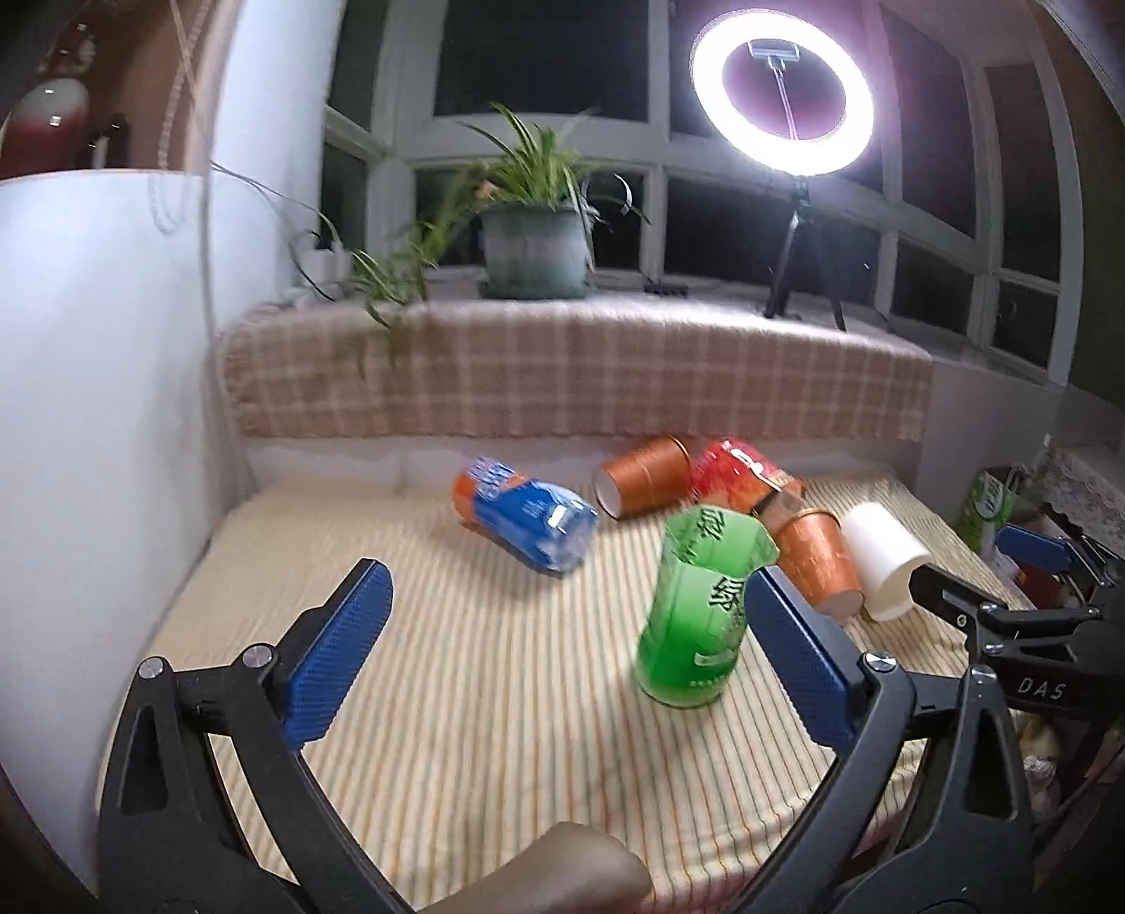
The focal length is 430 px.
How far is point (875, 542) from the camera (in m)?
0.289
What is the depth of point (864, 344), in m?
0.441
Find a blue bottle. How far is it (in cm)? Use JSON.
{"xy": [524, 521], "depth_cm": 34.0}
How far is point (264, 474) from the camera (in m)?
0.448
